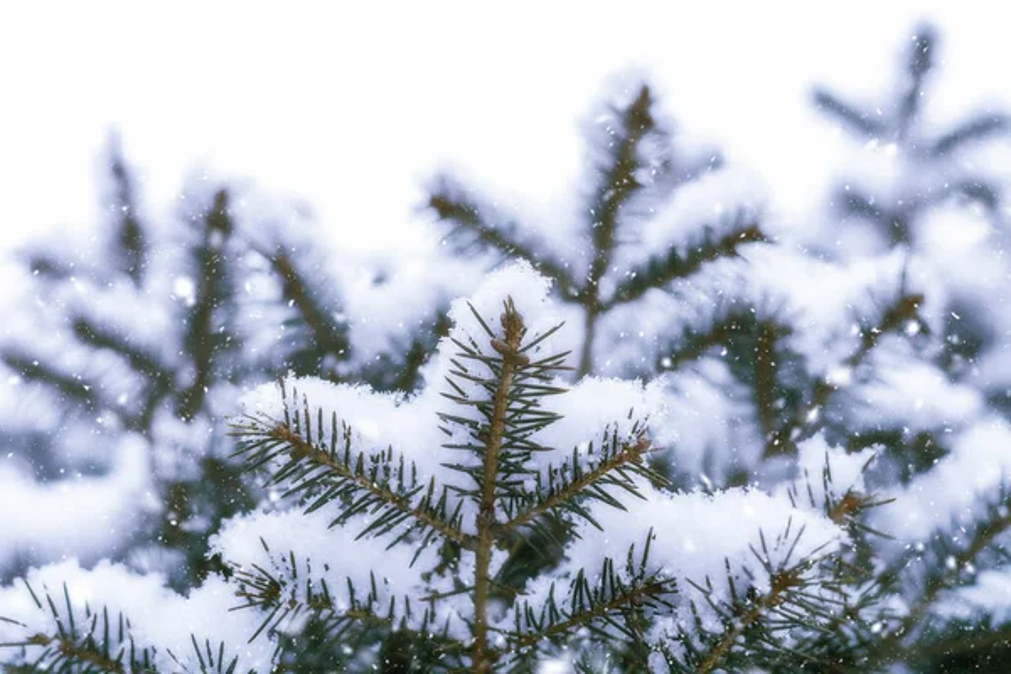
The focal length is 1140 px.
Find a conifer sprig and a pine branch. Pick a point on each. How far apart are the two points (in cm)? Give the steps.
Conifer sprig: pixel (607, 219), depth ~ 60.8 cm
Pine branch: pixel (612, 204), depth ~ 60.8 cm
Difference across the image ~ 0.8 cm
Depth difference = 60.8 - 60.8 = 0.0 cm
Distance = sqrt(difference across the image**2 + depth difference**2) = sqrt(0.8**2 + 0.0**2) = 0.8 cm
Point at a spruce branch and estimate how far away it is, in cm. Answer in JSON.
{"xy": [347, 476], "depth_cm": 36.9}
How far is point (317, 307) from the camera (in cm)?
60.7
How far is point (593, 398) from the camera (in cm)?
38.2
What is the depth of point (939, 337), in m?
0.61
